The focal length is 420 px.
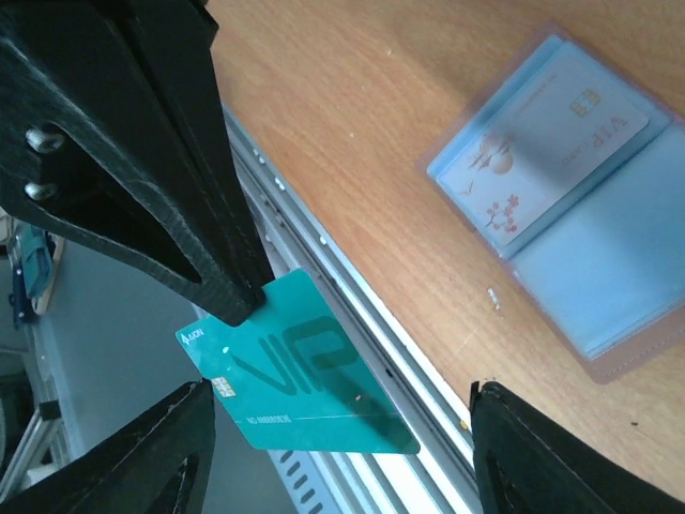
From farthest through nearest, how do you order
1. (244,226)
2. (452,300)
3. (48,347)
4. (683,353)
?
(48,347) > (452,300) > (683,353) > (244,226)

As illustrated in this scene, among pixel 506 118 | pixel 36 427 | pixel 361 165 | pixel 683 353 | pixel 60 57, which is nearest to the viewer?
pixel 60 57

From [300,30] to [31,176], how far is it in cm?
29.9

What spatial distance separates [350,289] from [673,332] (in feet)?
0.609

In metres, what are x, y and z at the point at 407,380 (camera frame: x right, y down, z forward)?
(0.044, 0.083, 0.275)

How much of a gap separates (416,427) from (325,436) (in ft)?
0.522

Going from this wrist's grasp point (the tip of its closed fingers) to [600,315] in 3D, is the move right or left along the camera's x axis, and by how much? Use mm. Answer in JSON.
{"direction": "right", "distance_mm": 115}

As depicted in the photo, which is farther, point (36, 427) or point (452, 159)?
point (36, 427)

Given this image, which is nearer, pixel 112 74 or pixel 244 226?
pixel 112 74

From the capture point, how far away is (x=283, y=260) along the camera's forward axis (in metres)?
0.348

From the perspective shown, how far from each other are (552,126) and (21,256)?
0.798 m

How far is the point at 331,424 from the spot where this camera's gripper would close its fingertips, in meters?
0.028

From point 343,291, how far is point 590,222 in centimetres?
16.8

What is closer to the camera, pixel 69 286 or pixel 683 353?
pixel 683 353

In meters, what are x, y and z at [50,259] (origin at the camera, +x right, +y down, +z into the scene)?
(-0.453, 0.009, 0.654)

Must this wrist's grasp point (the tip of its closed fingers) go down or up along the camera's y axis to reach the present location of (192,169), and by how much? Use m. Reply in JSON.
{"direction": "up", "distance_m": 0.054}

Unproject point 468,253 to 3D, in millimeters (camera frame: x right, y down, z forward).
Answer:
(76, 0, 247)

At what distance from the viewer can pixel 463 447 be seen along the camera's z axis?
248 millimetres

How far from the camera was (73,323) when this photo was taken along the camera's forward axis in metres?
0.621

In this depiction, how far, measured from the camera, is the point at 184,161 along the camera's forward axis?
9.6cm

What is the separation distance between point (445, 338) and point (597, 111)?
144mm

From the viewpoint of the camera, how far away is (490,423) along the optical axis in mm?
81

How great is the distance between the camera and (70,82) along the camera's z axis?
80mm

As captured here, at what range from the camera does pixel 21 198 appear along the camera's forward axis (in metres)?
0.110

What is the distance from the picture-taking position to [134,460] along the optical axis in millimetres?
60

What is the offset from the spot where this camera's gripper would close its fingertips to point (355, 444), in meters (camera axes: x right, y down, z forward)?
(0.004, 0.019, 0.020)

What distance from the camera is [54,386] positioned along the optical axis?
661 mm
